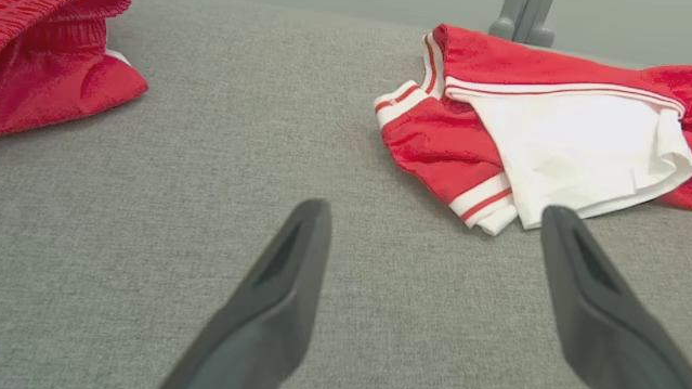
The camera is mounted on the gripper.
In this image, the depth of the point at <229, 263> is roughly 25 centimetres.
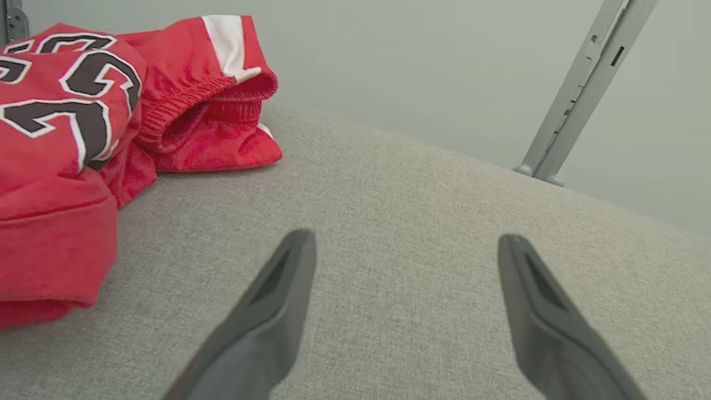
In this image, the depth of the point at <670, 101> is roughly 80 centimetres.
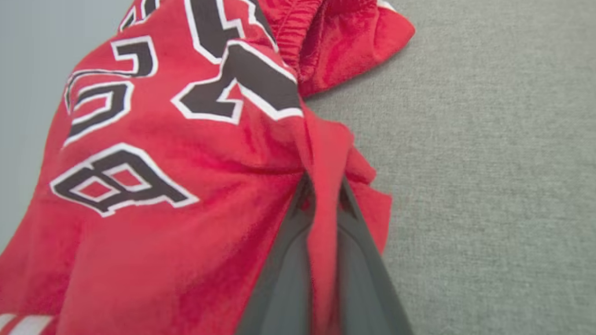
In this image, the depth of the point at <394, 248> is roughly 13 centimetres.
